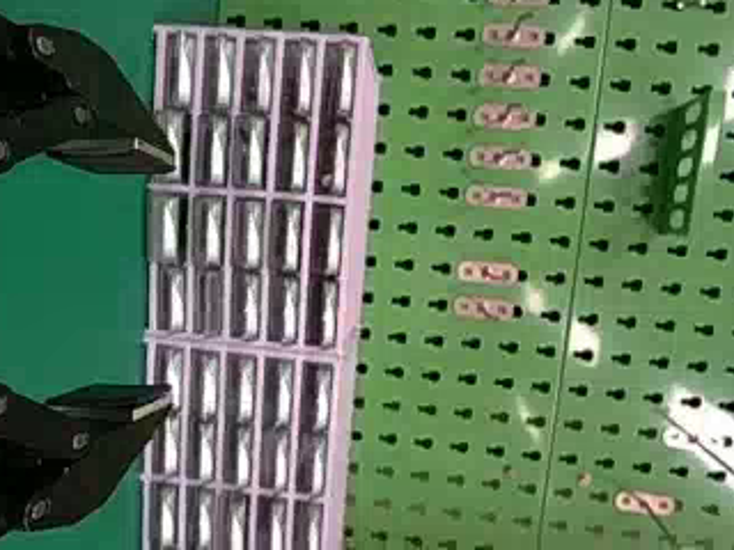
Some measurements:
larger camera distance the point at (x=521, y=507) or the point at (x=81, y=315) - the point at (x=521, y=507)
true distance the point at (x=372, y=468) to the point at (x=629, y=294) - 18.7 inches
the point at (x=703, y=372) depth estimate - 27.8 inches
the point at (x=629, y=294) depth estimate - 27.8 inches
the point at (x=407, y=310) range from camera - 29.6 inches
